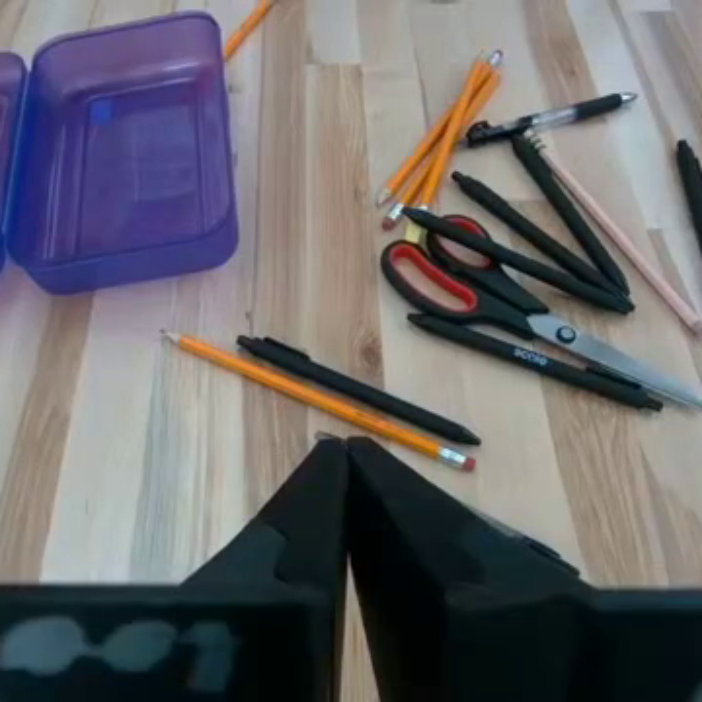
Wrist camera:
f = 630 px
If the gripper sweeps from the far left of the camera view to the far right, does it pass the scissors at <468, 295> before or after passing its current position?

after

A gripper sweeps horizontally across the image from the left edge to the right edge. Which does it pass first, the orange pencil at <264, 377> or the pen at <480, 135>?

the orange pencil

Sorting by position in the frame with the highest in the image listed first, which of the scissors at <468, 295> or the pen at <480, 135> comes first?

the pen

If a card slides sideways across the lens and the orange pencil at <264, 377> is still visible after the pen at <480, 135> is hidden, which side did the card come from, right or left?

right

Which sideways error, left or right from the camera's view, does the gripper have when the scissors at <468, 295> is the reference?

left

